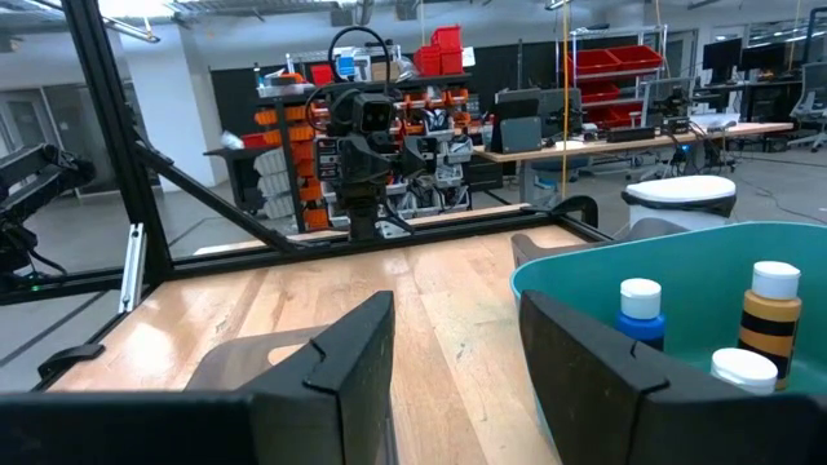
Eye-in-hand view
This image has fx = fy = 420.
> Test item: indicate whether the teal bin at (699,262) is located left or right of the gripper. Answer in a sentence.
Relative to the end effector, the teal bin at (699,262) falls on the right.
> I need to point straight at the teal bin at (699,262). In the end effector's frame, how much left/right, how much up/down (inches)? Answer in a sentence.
To center the teal bin at (699,262) on the tool axis, the gripper moves 9.1 inches to the right and 3.6 inches down.
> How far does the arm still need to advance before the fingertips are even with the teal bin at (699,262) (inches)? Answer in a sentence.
In the pointing direction, the distance still to close between the jaws and the teal bin at (699,262) is 9.0 inches.
